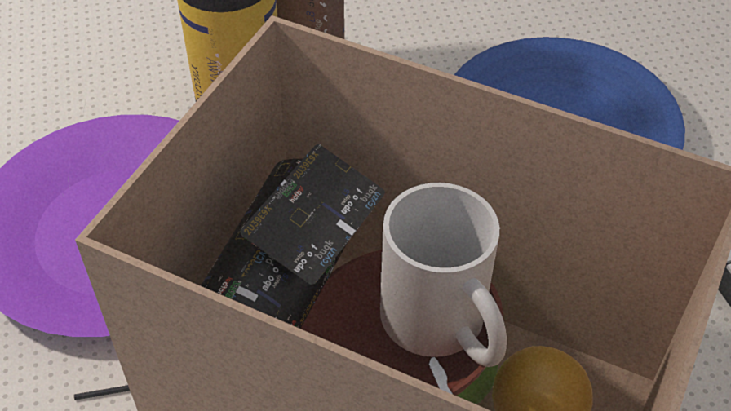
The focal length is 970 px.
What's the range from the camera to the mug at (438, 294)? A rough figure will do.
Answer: 21 inches
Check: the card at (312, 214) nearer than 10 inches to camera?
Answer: nope
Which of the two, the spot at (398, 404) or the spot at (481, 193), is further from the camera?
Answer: the spot at (481, 193)
